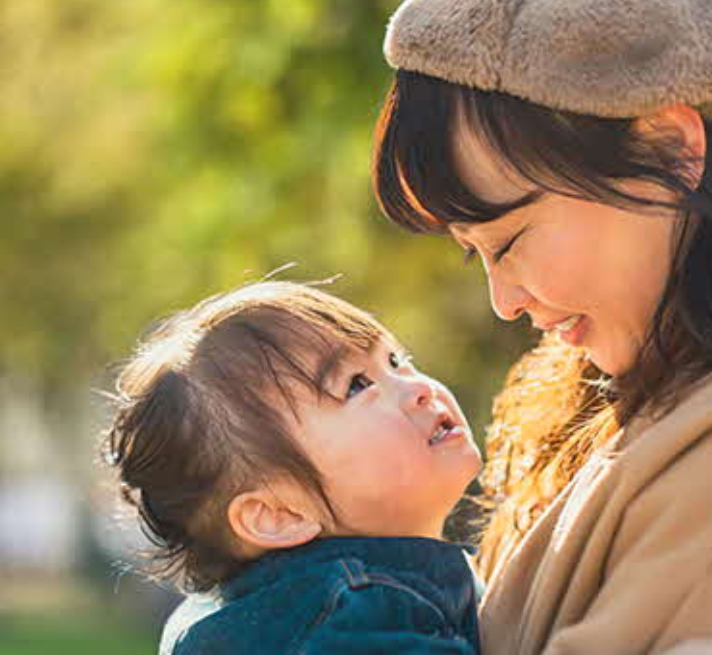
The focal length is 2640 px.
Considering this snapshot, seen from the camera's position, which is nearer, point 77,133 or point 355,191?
point 355,191

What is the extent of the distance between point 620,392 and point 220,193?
34.5 ft

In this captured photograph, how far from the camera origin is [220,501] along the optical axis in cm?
283

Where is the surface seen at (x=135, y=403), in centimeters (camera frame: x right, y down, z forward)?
(-24, 8, 291)

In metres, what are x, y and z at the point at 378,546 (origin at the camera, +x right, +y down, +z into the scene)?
(0.02, 0.23, 2.75)

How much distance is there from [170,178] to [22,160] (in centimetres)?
892

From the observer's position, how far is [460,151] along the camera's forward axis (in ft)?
8.39

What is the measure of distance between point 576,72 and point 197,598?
31.0 inches

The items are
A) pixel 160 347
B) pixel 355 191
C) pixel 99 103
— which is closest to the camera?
pixel 160 347

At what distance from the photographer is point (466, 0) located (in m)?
2.49

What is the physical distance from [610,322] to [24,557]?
71.4m

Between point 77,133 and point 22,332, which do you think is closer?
point 77,133

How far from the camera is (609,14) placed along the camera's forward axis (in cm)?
243

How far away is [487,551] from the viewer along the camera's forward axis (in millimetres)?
2987

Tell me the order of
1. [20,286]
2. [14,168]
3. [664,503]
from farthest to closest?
[20,286]
[14,168]
[664,503]

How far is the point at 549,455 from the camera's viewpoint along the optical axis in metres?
2.90

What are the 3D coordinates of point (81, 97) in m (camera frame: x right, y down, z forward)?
(-1.72, -1.44, 16.55)

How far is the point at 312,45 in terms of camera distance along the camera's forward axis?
12.0 metres

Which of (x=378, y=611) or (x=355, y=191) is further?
(x=355, y=191)

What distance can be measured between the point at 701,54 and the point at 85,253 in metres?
25.5

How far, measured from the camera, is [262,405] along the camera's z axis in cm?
284

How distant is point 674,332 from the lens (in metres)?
2.58

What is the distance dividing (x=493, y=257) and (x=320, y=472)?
0.34 m
